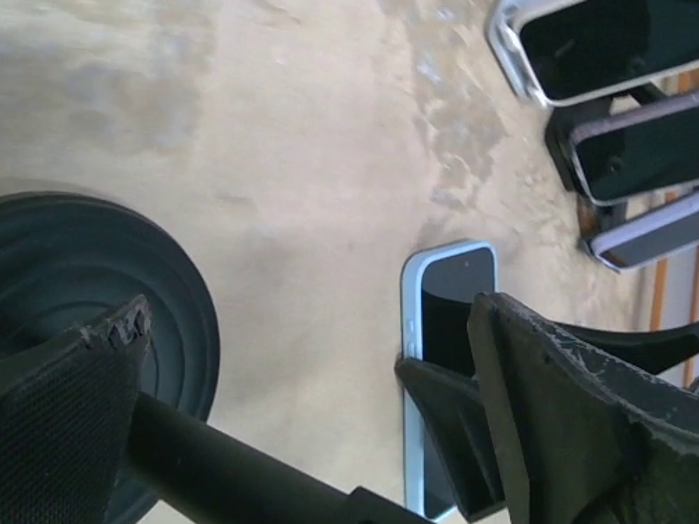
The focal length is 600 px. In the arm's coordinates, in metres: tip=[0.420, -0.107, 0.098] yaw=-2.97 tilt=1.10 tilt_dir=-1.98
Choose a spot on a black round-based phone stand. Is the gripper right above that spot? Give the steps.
Black round-based phone stand: at (7, 273)
Spot straight below the gripper: (162, 281)
Gap right in the picture ≈ -0.048 m
Gap up in the picture ≈ 0.006 m
Picture right, in the arm's axes = (cos(yaw), sin(yaw)) = (cos(-2.97), sin(-2.97)) = (-0.985, -0.171)
Picture up, in the arm's axes = (-sin(yaw), cos(yaw)) = (0.171, -0.985)
Move = gap right * picture right + gap up * picture up = -0.048 * (-0.985, -0.171) + 0.006 * (0.171, -0.985) = (0.048, 0.002) m
New position = tip + move = (0.420, -0.107) + (0.048, 0.002) = (0.468, -0.105) m
Length of the move = sqrt(0.048^2 + 0.002^2) = 0.048 m
Lined up (within 0.02 m)? 0.048 >= 0.02, so no
